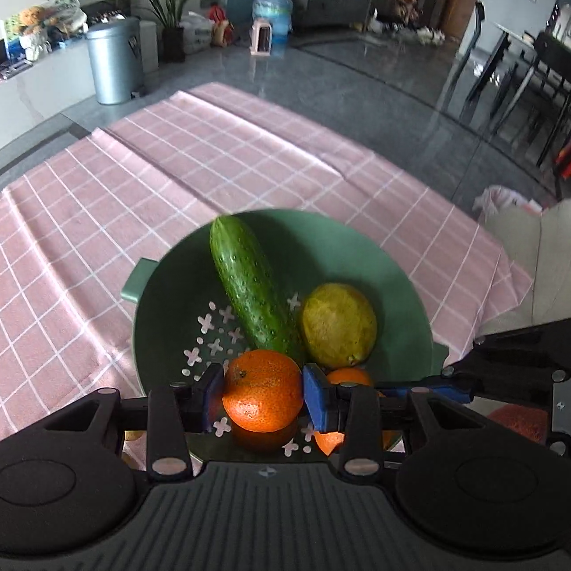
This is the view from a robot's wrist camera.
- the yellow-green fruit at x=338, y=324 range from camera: 226 mm
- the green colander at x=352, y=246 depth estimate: 252 mm
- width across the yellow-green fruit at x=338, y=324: 58 mm
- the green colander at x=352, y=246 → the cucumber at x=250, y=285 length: 91 mm
